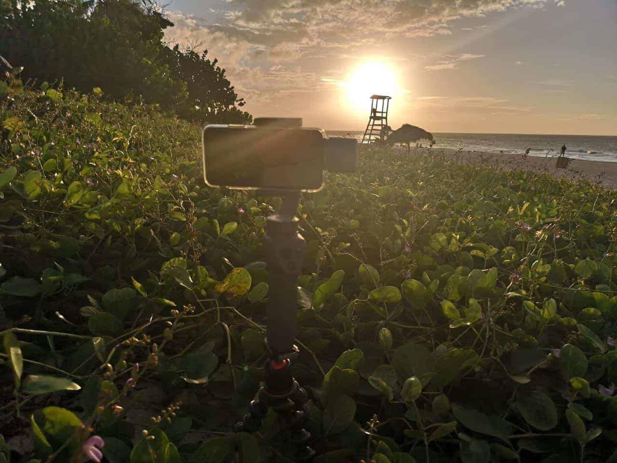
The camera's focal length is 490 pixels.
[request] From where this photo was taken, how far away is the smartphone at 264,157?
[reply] 60.8 cm
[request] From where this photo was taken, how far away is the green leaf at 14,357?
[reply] 52.2 cm
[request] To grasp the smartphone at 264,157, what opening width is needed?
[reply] 7.8 cm
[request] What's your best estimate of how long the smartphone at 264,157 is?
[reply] 15.3 cm
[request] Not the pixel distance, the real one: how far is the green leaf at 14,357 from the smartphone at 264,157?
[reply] 35.7 cm
